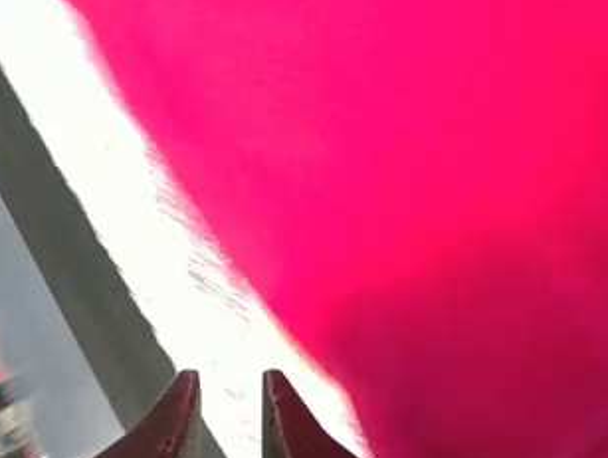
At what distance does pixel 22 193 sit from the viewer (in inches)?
16.52

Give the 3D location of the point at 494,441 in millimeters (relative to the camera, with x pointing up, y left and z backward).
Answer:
(-43, -38, -157)

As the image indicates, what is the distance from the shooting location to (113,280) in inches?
13.13

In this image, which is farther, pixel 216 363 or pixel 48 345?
pixel 48 345

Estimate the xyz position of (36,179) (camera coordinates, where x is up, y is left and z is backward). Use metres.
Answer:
(0.025, 0.135, -0.385)

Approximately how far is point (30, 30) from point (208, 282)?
143mm

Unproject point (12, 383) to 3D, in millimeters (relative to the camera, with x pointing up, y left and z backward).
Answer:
(-148, 280, -719)

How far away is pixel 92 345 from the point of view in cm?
40.2

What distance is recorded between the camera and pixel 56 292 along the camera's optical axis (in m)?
0.432

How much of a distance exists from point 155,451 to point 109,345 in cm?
28.9

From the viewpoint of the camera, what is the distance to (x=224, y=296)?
0.243 meters

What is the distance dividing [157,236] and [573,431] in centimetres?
16.9

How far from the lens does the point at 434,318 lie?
16.1cm

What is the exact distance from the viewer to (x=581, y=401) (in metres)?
0.138

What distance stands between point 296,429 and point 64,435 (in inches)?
20.47

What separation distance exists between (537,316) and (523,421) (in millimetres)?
23

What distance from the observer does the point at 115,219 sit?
0.303 meters

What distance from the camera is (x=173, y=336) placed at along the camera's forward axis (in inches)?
11.58

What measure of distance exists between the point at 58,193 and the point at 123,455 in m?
0.281
